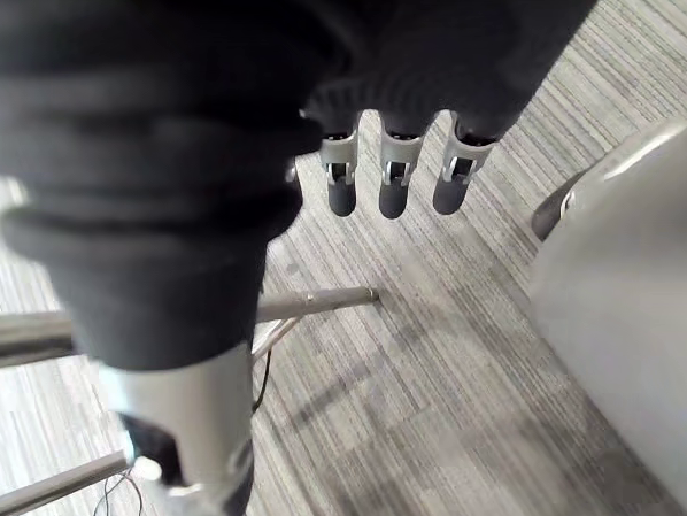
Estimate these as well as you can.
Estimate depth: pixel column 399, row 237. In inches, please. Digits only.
25.3
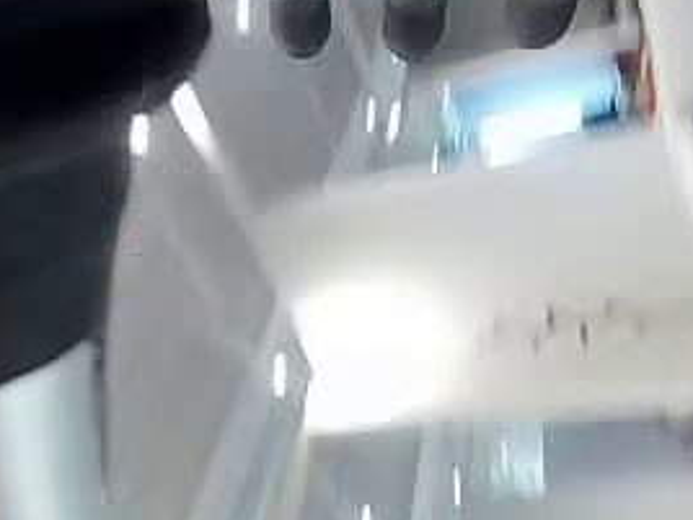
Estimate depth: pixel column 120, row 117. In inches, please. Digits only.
2.5
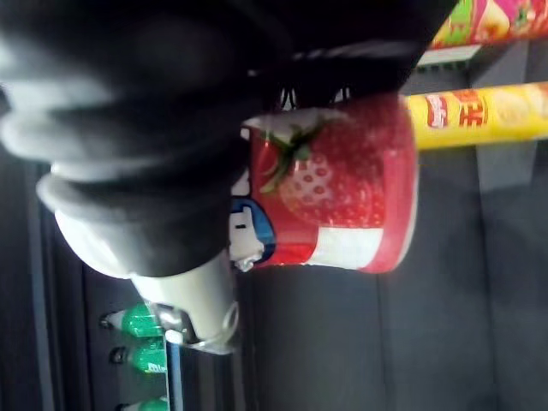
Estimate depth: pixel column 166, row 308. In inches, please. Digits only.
3.3
